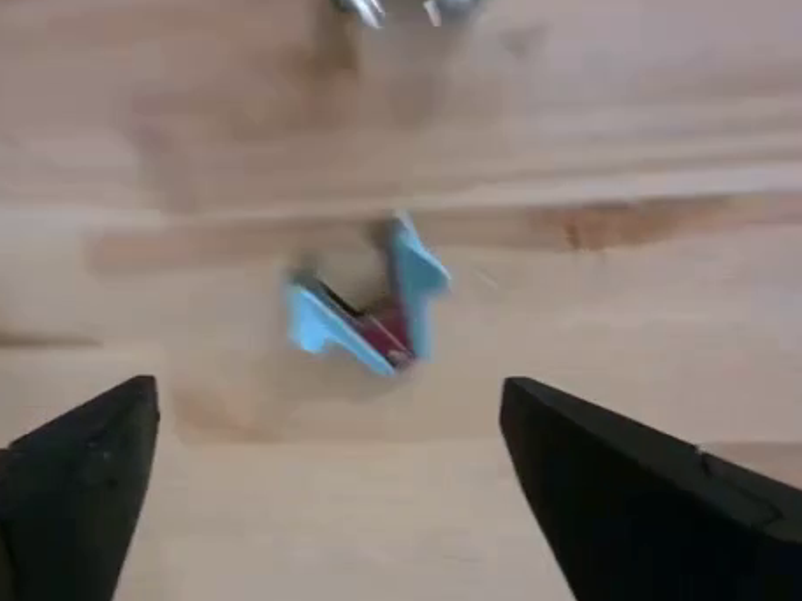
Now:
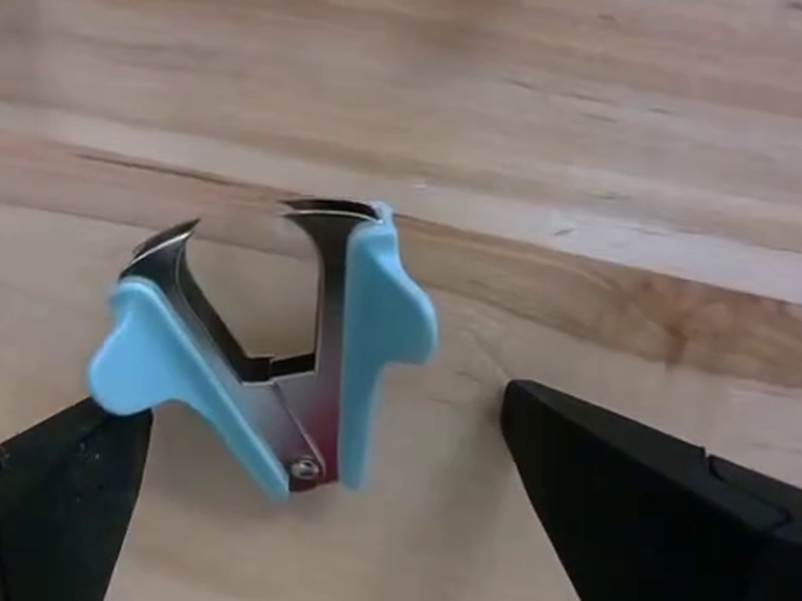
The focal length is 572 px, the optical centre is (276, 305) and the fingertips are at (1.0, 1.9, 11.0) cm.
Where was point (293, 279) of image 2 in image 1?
[362, 261]
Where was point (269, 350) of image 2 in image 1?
[363, 302]
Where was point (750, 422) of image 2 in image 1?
[622, 269]
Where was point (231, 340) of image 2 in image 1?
[346, 305]
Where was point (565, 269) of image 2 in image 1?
[503, 215]
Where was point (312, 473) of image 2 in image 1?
[402, 358]
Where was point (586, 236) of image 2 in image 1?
[510, 194]
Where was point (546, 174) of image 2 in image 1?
[482, 169]
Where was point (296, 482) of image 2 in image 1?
[395, 365]
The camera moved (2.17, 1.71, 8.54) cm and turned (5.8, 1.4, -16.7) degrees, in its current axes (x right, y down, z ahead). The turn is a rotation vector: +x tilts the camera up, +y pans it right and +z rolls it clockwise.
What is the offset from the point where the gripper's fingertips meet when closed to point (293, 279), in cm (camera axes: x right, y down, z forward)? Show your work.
In image 1: (362, 261)
Lens distortion: small
With the camera's turn undone = (362, 261) rotated by (-5.8, -1.4, 16.7) degrees = (349, 343)
Disparity in y = 343 - 279 = 64 px
Pixels from centre = 343 - 305 = 38 px
Depth = (focal length × move down - pixels from centre × move ahead) / disparity = (572 × 1.71 - 38 × 8.54) / 64 = (978.12 - 324.52) / 64 = 653.6 / 64 = 10.2 cm
Right of the camera = (x - centre x) × depth / focal length = (293 - 276) × 10.2 / 572 = 0.3 cm
Down from the camera = (y - centre y) × depth / focal length = (279 - 305) × 10.2 / 572 = -0.5 cm
Offset = (right, down, depth) - fingertips = (0.3, -0.5, 10.2) - (1.0, 1.9, 11.0) = (-0.7, -2.4, -0.8) cm
Is that point where the fingertips would close? no
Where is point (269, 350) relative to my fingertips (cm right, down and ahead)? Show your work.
In image 1: (363, 302)
Lens distortion: small
With the camera's turn undone = (363, 302) rotated by (-5.8, -1.4, 16.7) degrees = (338, 382)
Disparity in x = 338 - 269 = 69 px
Pixels from centre = 338 - 276 = 62 px
Depth = (focal length × move right - pixels from centre × move ahead) / disparity = (572 × 2.17 - 62 × 8.54) / 69 = (1241.24 - 529.48) / 69 = 711.76 / 69 = 10.3 cm
Right of the camera = (x - centre x) × depth / focal length = (269 - 276) × 10.3 / 572 = -0.1 cm
Down from the camera = (y - centre y) × depth / focal length = (350 - 305) × 10.3 / 572 = 0.8 cm
Offset = (right, down, depth) - fingertips = (-0.1, 0.8, 10.3) - (1.0, 1.9, 11.0) = (-1.1, -1.1, -0.7) cm
Is that point where the fingertips would close? maybe
